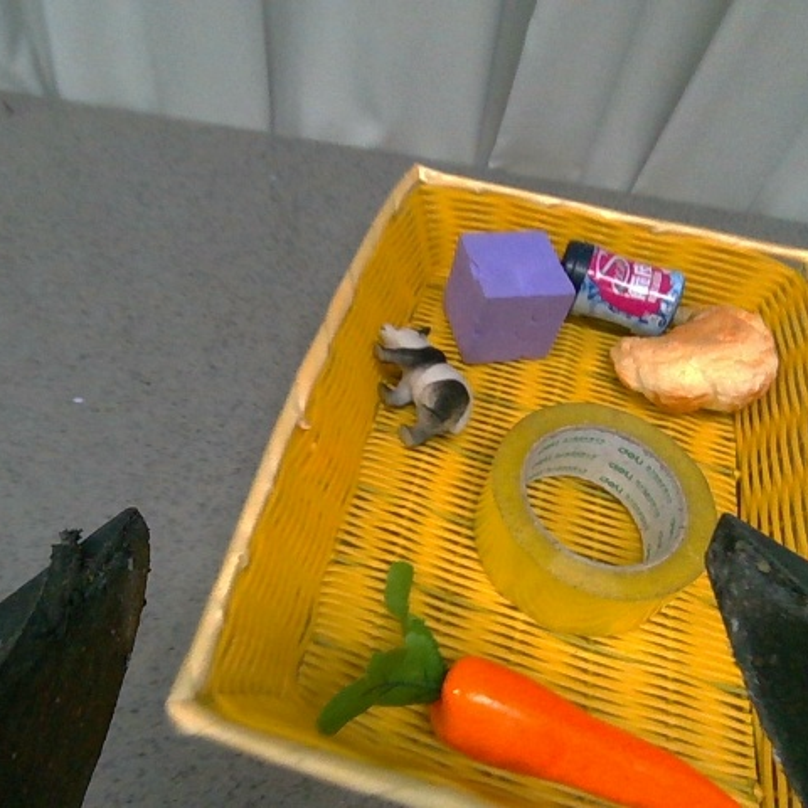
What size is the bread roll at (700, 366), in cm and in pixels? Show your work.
Physical span ≈ 8.4 cm
Opposite edges: (637, 390), (772, 339)
Span in pixels = √((772 − 637)² + (390 − 339)²) = 144 px
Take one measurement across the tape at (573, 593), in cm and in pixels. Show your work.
Physical span ≈ 11.8 cm
Opposite edges: (557, 630), (632, 416)
Span in pixels = √((632 − 557)² + (630 − 416)²) = 227 px
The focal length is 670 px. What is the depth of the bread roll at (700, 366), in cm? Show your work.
Depth = focal length × physical span / span in pixels = 670 × 8.4 / 144 = 39.1 cm
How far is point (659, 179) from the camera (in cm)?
56.2
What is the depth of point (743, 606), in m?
0.091
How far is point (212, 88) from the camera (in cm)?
58.5
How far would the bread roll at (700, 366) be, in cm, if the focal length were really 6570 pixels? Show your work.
Depth = focal length × physical span / span in pixels = 6570 × 8.4 / 144 = 383.2 cm
